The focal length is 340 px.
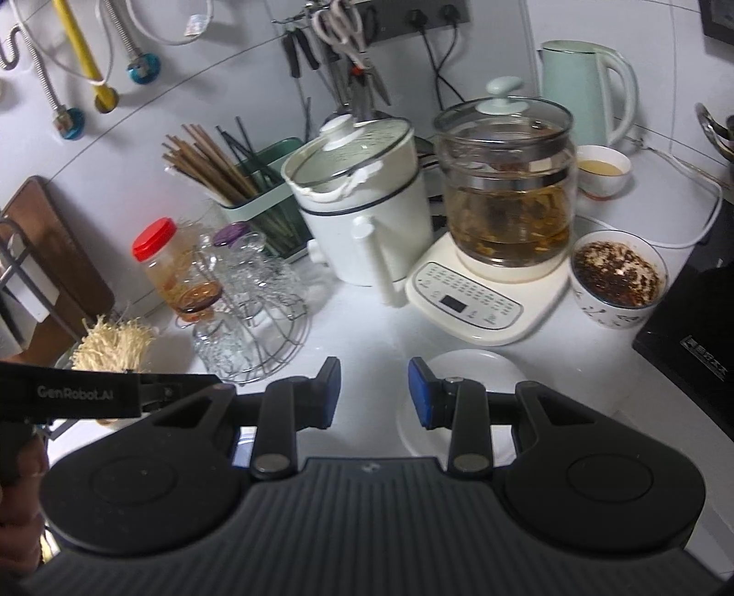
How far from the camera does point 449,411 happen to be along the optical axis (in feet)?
0.307

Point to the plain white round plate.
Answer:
(464, 372)

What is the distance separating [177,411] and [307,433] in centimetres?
30.4

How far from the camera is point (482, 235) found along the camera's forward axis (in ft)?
1.135

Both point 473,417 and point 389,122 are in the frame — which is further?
point 389,122

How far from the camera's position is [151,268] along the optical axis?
1.559 ft

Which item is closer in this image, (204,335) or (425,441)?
(425,441)

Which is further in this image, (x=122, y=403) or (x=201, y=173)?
(x=201, y=173)

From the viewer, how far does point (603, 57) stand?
14.83 inches

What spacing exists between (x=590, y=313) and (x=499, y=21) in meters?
0.723

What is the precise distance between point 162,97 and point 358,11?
0.344 metres

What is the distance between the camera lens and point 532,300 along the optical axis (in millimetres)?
340

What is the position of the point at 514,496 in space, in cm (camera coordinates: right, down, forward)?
(2.4, 3.6, 4.5)

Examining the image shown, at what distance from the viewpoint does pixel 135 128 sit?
0.422 m

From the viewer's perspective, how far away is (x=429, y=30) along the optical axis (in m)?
0.545

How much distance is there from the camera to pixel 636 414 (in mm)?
244

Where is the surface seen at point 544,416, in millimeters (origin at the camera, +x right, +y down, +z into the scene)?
(41, 31, 68)

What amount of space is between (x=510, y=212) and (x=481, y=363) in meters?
0.148
